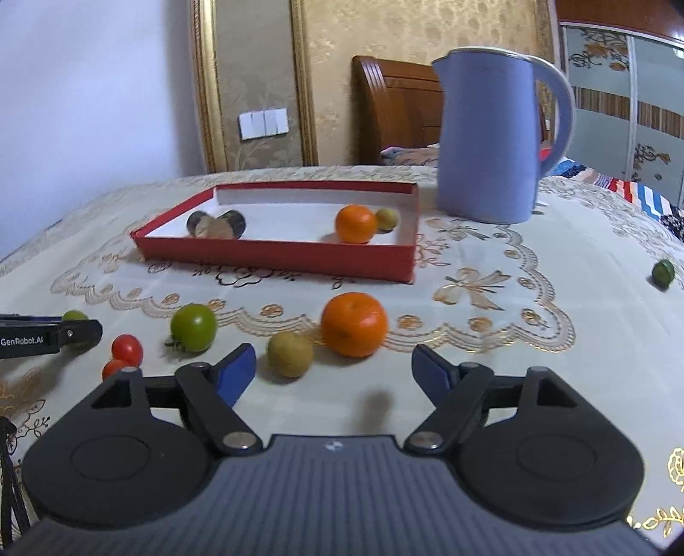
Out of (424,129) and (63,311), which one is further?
(424,129)

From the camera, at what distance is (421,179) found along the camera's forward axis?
0.57 metres

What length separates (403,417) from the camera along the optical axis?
0.16 m

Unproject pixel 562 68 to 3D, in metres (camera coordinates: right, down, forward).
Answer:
(2.452, -2.164, 2.208)

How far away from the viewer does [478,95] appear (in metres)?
0.33

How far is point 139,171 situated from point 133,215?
55.0 cm

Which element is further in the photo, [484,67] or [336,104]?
[336,104]

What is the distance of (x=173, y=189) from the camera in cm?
67.0

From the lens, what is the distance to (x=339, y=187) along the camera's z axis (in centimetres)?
44.5

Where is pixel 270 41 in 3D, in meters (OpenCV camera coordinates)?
(-0.221, -0.809, 0.900)

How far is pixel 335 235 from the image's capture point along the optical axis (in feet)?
1.19

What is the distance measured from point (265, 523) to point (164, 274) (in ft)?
1.10

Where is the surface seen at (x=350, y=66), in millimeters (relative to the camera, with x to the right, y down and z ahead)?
(73, -854, 1142)

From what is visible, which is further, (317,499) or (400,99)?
(400,99)

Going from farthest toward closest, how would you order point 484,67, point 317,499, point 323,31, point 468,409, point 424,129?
point 424,129 > point 323,31 > point 484,67 > point 468,409 > point 317,499

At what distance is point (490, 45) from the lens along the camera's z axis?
4.973 ft

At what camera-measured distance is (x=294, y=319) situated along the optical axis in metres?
0.24

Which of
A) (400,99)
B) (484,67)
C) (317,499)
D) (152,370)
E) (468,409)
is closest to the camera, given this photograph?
(317,499)

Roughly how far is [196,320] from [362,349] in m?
0.11

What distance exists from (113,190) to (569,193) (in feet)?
3.92

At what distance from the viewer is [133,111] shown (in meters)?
0.83

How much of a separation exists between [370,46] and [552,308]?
4.507ft

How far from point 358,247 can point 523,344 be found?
0.500 feet
